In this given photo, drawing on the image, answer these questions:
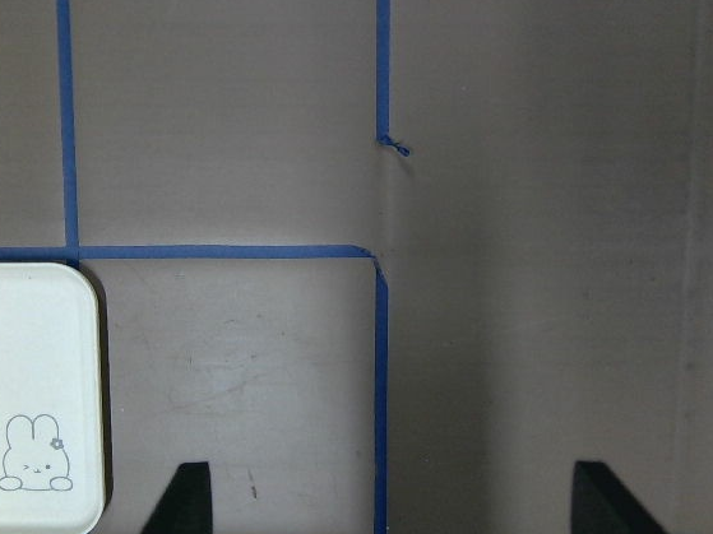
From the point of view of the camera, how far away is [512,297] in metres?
0.47

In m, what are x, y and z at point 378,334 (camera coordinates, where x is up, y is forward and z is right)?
(-0.054, 0.469, 0.017)

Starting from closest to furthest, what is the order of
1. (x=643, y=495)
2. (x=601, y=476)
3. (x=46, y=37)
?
(x=601, y=476) < (x=46, y=37) < (x=643, y=495)

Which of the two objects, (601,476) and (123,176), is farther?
(123,176)

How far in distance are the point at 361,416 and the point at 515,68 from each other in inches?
11.67

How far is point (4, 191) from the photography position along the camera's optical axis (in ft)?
1.49

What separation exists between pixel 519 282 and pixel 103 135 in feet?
1.12

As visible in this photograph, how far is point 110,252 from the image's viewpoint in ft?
1.51

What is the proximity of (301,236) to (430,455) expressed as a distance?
0.671ft

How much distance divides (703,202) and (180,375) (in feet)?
1.42

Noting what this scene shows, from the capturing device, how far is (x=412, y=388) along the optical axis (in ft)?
1.55

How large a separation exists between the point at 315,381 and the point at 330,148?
18.4 centimetres

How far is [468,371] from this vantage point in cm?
47.3

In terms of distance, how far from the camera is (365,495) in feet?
1.58

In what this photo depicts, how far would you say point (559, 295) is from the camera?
46.8 centimetres

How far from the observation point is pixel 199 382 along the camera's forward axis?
0.47 metres

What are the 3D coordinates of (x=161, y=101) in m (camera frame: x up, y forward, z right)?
(0.127, 0.449, -0.149)

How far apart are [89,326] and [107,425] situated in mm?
81

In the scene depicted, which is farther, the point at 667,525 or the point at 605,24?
the point at 667,525

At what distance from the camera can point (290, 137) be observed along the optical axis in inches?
17.82

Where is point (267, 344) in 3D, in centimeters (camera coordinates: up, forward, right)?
(-6.2, 46.9, -7.1)

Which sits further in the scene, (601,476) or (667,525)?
(667,525)

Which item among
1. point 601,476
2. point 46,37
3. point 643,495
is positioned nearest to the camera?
point 601,476
